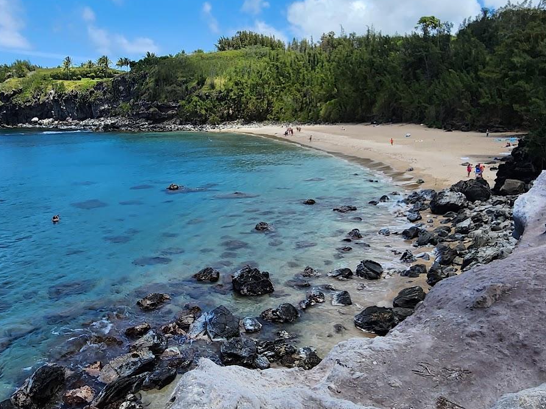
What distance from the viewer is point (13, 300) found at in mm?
14871

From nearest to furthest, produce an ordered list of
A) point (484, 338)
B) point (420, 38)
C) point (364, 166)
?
point (484, 338) → point (364, 166) → point (420, 38)

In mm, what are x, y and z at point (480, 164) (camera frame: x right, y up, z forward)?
(14385, 2965, 32488)

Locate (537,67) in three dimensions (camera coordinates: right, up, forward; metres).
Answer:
(16.59, 8.78, 28.96)

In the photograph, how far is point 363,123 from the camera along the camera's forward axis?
261ft

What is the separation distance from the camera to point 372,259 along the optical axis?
59.9ft

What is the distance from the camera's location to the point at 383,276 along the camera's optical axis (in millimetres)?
16536

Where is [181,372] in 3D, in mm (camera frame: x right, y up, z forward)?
(-2303, -4058, 11197)

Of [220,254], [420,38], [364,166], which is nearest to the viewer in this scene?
[220,254]

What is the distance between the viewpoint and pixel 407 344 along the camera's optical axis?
8048 millimetres

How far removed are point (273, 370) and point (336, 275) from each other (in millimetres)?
9211

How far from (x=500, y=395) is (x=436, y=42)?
71.2 metres

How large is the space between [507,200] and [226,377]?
2094 centimetres

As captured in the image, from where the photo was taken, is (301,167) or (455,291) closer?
(455,291)

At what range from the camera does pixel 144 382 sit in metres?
10.7

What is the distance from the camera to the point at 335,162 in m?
43.8

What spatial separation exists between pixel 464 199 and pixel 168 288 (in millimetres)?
16071

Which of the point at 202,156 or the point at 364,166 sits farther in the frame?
the point at 202,156

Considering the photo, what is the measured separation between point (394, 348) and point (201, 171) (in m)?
35.0

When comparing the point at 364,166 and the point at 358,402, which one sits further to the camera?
the point at 364,166

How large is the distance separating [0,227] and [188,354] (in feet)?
56.5

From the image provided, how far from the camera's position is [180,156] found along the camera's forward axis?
53645mm

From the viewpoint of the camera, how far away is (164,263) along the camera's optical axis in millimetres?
18345
